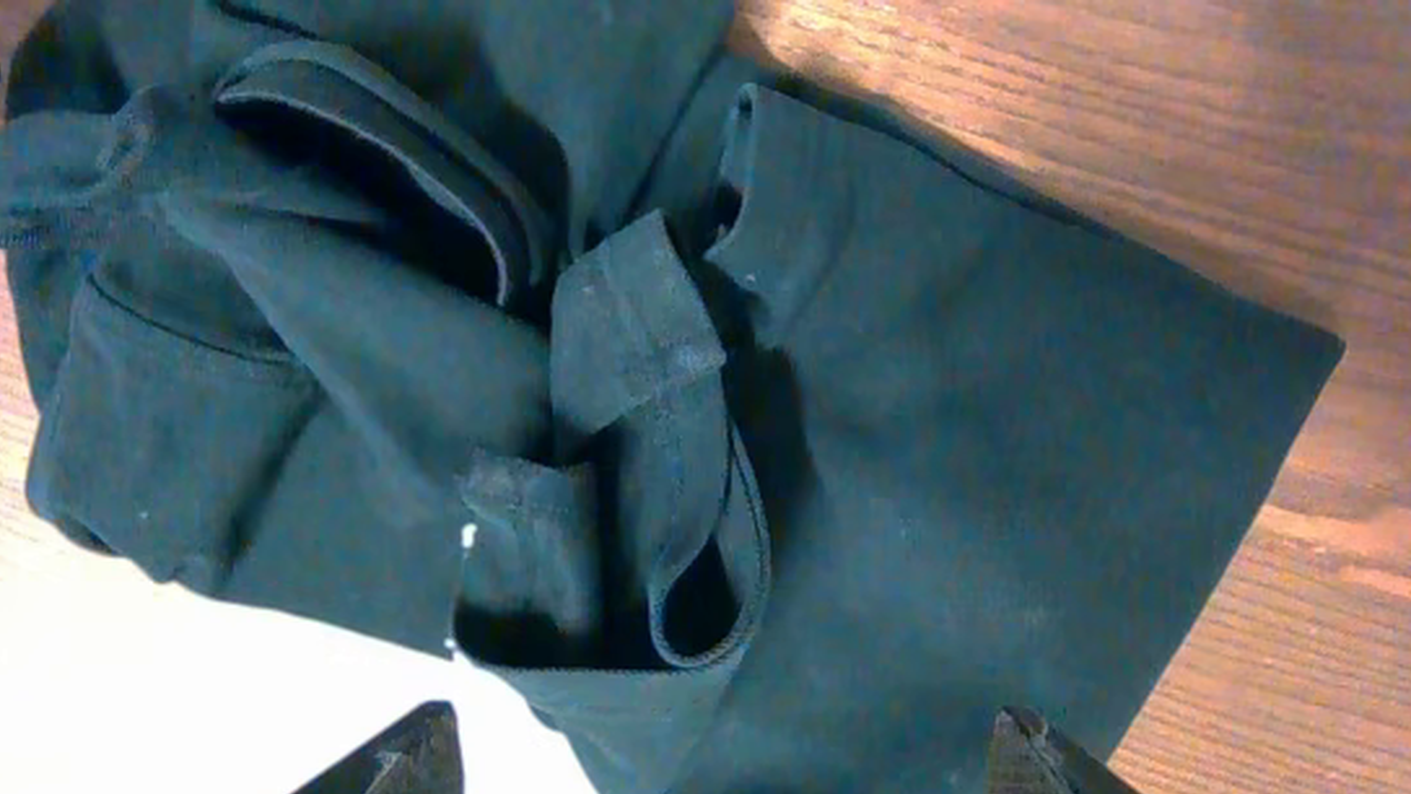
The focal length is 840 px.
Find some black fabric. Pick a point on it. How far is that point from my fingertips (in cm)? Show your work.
Where the fingertips would meet: pixel (724, 772), depth ≈ 9.5 cm
Black fabric: pixel (569, 364), depth ≈ 20.4 cm
Ahead = object depth − fingertip depth = 20.4 − 9.5 = 10.9 cm
Right of the fingertips ≈ -3.8 cm
Down from the fingertips ≈ -5.9 cm
Total distance = √(ahead² + right² + down²) = √(10.9² + (-3.8)² + (-5.9)²) = 13.0 cm
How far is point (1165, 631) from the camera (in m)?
0.238
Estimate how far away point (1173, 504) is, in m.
0.233
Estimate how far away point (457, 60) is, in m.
0.217
